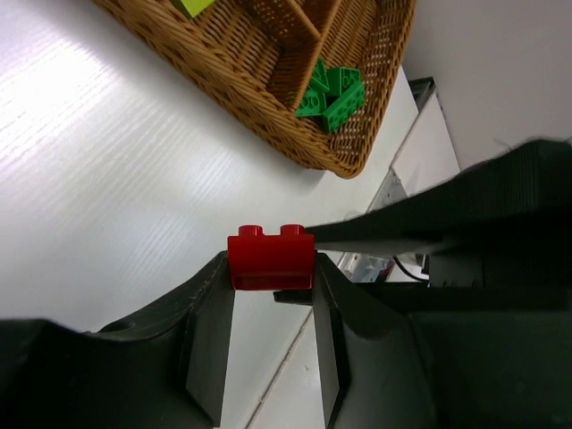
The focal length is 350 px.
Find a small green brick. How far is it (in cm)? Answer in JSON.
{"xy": [336, 115], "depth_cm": 40.6}
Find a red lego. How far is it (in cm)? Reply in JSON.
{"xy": [264, 263], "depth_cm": 12.7}
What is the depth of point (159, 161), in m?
0.30
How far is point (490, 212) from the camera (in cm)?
11.0
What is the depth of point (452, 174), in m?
0.73
